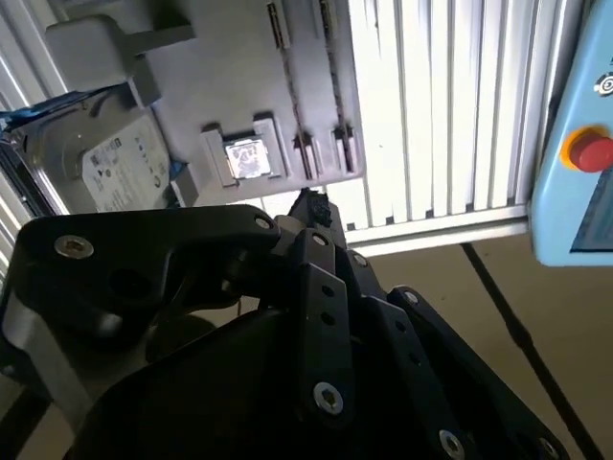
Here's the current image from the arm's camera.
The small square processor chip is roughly 4 centimeters across.
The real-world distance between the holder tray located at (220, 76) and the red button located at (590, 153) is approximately 30 centimeters.
